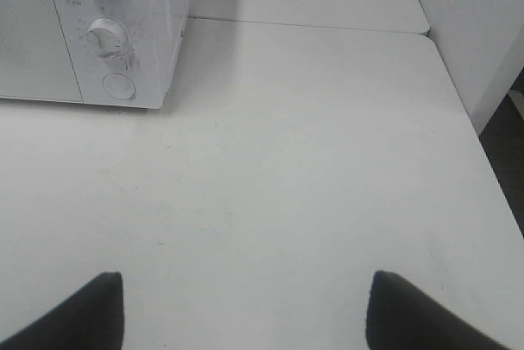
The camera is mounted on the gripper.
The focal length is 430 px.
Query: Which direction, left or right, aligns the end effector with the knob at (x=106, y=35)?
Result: left
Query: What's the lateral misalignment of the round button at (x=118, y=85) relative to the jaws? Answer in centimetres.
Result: 13.8 left
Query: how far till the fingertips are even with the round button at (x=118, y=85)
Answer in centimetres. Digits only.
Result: 40.2
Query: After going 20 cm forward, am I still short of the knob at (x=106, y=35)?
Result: Yes.
